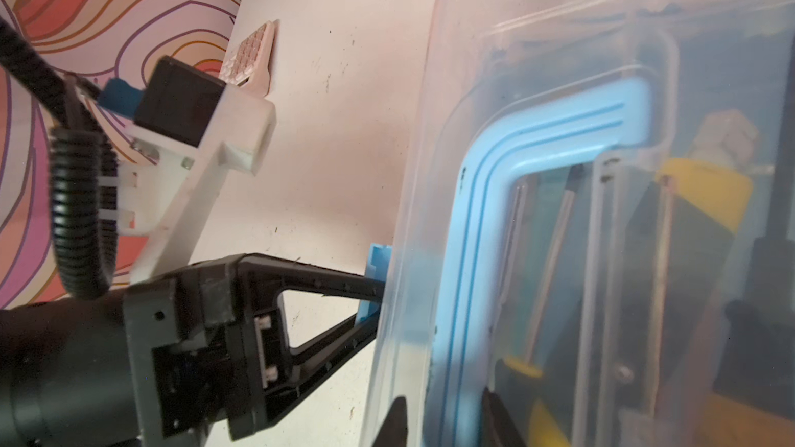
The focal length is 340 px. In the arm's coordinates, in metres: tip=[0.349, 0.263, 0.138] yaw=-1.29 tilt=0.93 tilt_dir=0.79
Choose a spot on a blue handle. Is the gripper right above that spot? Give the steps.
Blue handle: pixel (499, 162)
Where the gripper would land: (439, 413)
Gap right in the picture ≈ 0.024 m
Gap up in the picture ≈ 0.065 m
Picture right, in the arm's axes = (cos(yaw), sin(yaw)) = (cos(-1.29), sin(-1.29)) = (0.277, -0.961)
Picture up, in the arm's axes = (-sin(yaw), cos(yaw)) = (0.961, 0.277)
Move = gap right × picture right + gap up × picture up = 0.024 × (0.277, -0.961) + 0.065 × (0.961, 0.277) = (0.069, -0.005) m
Target = tip + move = (0.349, 0.263) + (0.069, -0.005) = (0.418, 0.258) m
Length of the move = √(0.069² + (-0.005)²) = 0.069 m
Lined up (within 0.02 m)? 0.069 ≥ 0.02, so no
